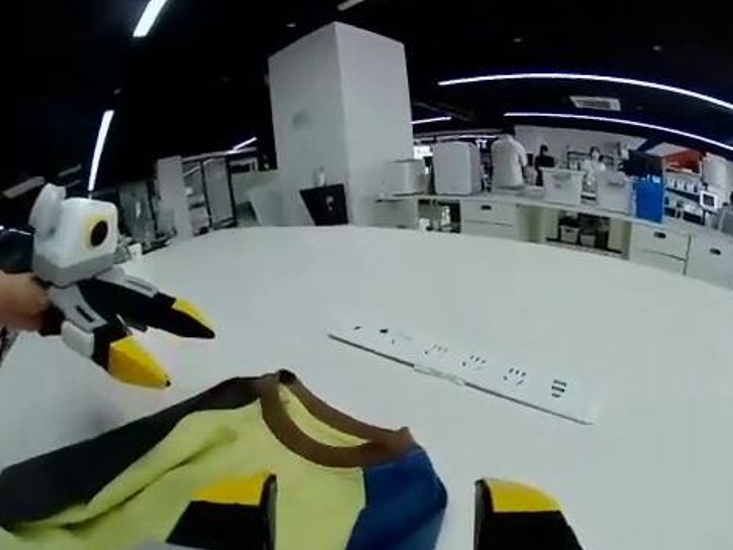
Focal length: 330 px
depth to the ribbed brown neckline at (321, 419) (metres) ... 0.240
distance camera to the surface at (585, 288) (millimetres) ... 469
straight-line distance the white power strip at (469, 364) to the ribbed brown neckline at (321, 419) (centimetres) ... 15.2
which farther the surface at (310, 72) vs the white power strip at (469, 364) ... surface at (310, 72)
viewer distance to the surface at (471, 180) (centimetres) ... 226.9
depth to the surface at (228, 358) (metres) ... 0.357
